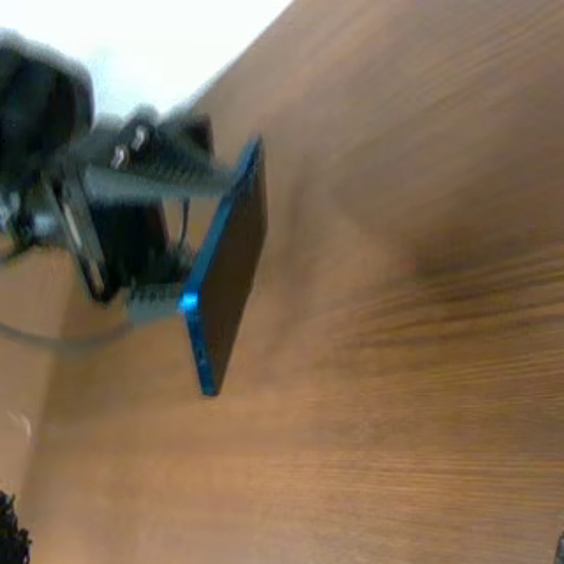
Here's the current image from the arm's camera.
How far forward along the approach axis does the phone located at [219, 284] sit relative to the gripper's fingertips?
Still 18.7 centimeters.

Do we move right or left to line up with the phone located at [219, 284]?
Left!

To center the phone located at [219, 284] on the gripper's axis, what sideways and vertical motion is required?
The gripper should go 3.9 centimeters left and 3.1 centimeters down.

